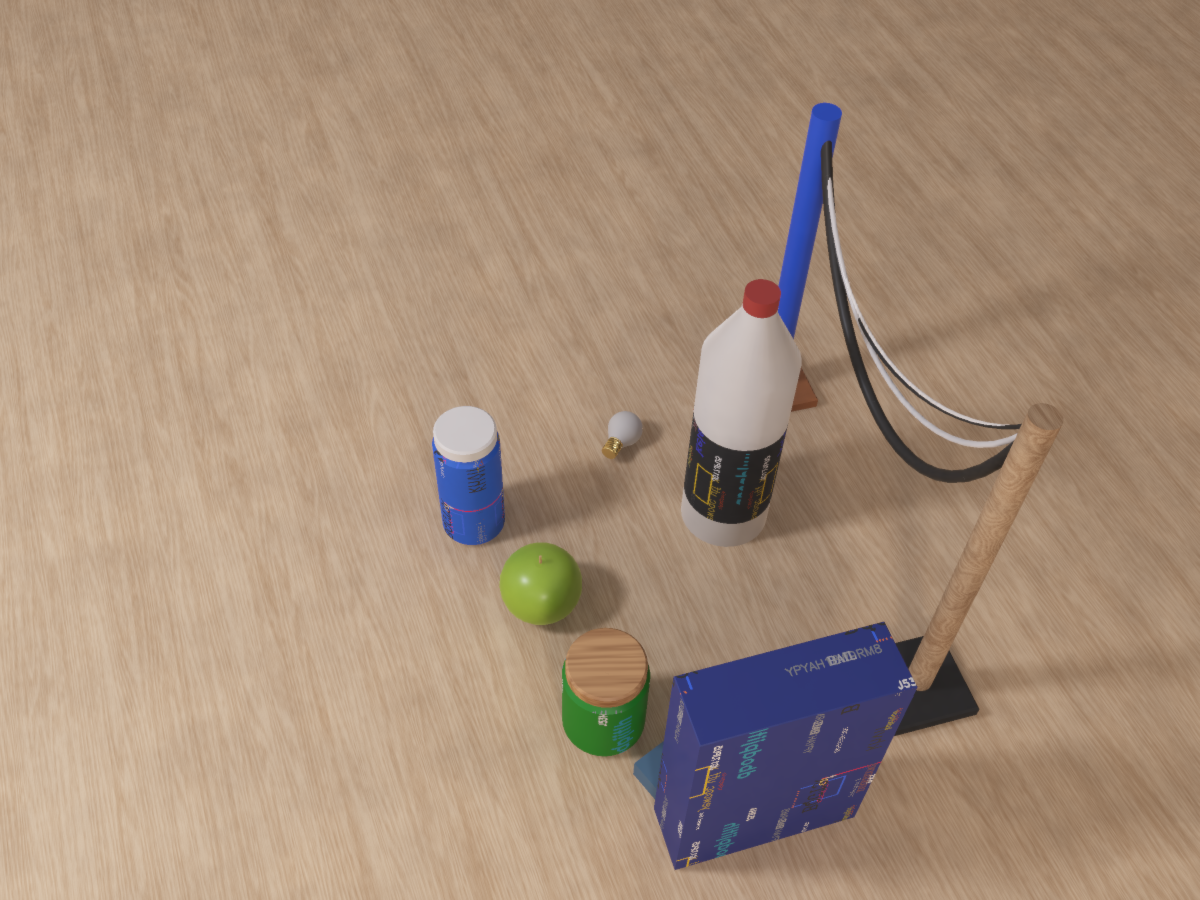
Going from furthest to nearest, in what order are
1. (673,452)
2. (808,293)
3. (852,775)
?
(808,293) → (673,452) → (852,775)

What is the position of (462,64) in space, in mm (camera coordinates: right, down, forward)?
(-194, -544, 1721)

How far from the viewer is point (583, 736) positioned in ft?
3.454

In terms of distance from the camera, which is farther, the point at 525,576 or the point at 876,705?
the point at 525,576

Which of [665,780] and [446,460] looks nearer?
[665,780]

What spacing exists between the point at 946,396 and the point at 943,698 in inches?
15.14

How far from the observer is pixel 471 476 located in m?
1.122

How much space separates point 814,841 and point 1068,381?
633 mm

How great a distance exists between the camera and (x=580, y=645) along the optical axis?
1027 millimetres

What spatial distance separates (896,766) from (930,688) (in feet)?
0.264

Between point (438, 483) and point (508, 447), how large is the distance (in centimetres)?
15.2

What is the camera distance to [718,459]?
44.07 inches

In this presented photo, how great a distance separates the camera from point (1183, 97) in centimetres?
171.3

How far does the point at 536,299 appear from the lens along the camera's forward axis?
4.702 feet

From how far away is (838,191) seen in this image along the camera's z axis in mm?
1568

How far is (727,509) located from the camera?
1.172 meters

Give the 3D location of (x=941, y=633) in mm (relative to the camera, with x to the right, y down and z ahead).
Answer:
(289, 155, 1032)
